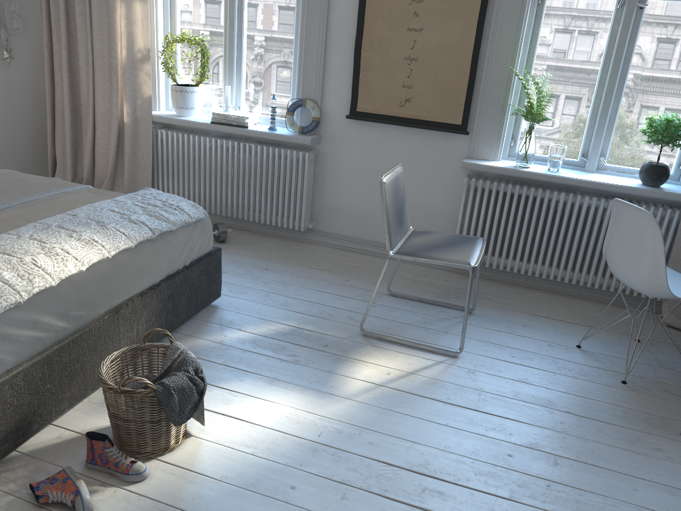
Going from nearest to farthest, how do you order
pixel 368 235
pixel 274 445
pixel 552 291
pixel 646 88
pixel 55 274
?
pixel 55 274 → pixel 274 445 → pixel 646 88 → pixel 552 291 → pixel 368 235

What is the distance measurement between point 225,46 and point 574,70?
2274mm

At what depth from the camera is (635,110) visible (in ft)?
11.2

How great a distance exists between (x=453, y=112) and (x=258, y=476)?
8.12 ft

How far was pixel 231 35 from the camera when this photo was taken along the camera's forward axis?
398 centimetres

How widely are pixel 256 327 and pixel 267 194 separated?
1397 mm

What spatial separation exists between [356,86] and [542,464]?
2.51 m

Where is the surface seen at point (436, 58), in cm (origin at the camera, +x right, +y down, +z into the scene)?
(57, -124, 350)

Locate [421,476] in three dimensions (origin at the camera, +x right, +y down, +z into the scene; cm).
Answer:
(28, 73, 206)

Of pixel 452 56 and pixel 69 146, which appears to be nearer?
pixel 452 56

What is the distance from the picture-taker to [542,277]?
362 cm

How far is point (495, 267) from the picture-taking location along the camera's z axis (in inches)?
145

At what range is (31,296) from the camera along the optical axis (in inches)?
75.9

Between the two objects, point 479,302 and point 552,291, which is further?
point 552,291

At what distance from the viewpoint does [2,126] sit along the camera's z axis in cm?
423

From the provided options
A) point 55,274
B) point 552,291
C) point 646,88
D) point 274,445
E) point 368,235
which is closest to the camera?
point 55,274

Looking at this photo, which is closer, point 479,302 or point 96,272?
point 96,272

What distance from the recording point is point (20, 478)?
1.88 metres

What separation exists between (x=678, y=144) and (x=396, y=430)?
222 cm

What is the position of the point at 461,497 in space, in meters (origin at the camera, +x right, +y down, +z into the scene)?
(0.41, 0.77, 1.98)

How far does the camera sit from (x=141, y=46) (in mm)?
3902

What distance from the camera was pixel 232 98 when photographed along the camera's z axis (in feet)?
13.5

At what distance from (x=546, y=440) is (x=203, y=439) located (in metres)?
1.32
